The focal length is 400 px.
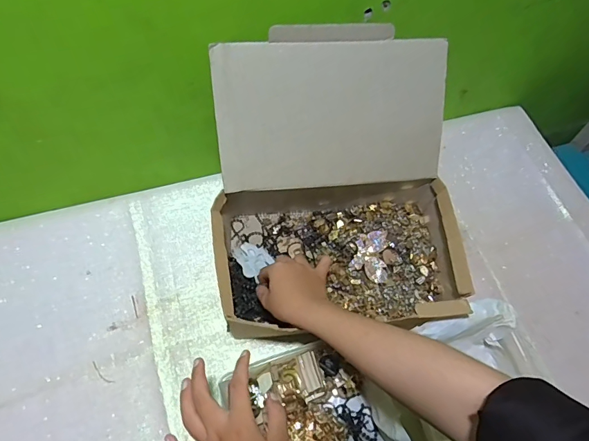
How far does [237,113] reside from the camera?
0.534 m

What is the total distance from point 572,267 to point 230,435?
0.594 metres

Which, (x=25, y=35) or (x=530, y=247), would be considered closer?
(x=25, y=35)

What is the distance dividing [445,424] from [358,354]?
10.0cm

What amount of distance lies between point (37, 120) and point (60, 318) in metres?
0.274

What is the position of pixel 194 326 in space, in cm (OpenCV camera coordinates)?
(-14.5, 15.5, 58.9)

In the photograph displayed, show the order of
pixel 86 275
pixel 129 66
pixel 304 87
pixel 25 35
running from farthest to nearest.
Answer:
pixel 86 275 → pixel 304 87 → pixel 129 66 → pixel 25 35

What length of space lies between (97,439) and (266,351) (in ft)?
0.770

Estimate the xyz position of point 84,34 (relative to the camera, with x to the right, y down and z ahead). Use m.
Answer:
(-0.224, -0.199, 0.446)

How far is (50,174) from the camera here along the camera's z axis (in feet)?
1.998

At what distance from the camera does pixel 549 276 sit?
631 mm

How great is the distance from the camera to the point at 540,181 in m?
0.707

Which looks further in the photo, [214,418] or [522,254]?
[522,254]

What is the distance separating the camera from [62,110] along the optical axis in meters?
0.522

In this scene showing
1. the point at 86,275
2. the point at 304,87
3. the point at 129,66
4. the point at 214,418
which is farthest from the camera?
the point at 86,275

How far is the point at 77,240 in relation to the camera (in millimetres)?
650

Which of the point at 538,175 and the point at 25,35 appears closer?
the point at 25,35

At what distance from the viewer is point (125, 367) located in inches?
22.05

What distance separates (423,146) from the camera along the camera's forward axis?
57.3 cm

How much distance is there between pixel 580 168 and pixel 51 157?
3.450 feet

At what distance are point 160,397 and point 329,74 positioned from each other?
0.489 metres

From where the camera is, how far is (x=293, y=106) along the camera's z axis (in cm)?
55.1

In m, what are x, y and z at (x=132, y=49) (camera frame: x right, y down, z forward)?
(-0.186, -0.198, 0.478)
